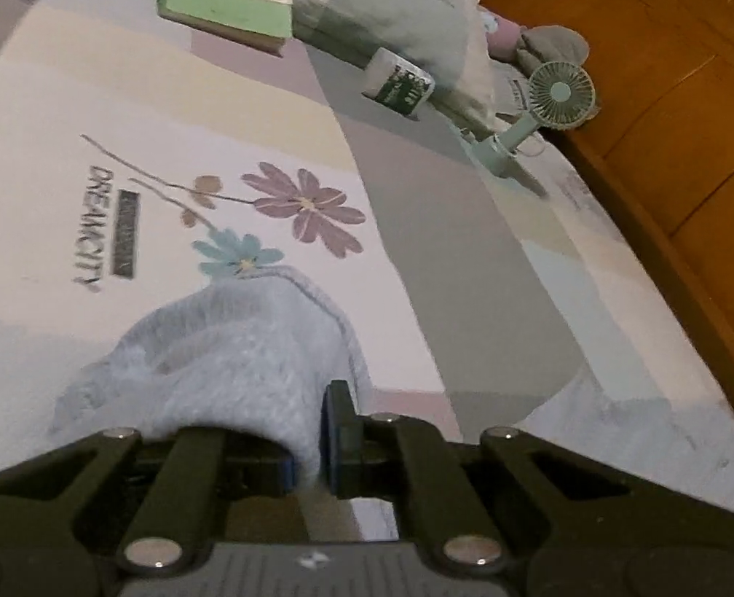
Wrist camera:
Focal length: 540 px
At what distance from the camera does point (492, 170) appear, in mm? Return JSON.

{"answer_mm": 769}

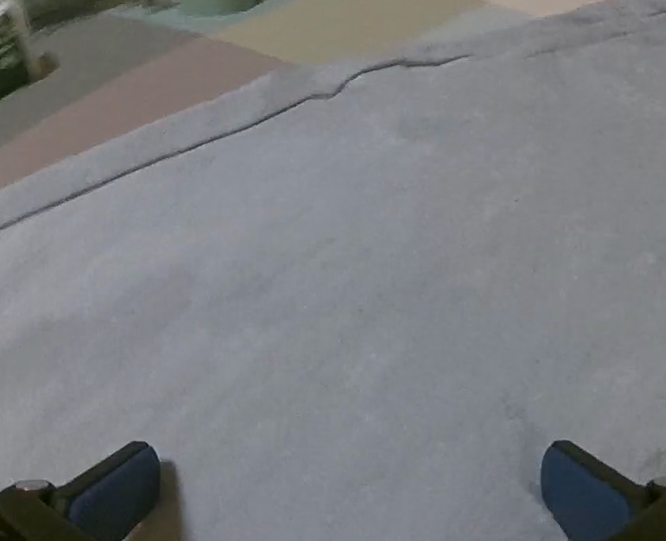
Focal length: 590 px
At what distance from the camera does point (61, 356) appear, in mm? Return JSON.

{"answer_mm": 182}

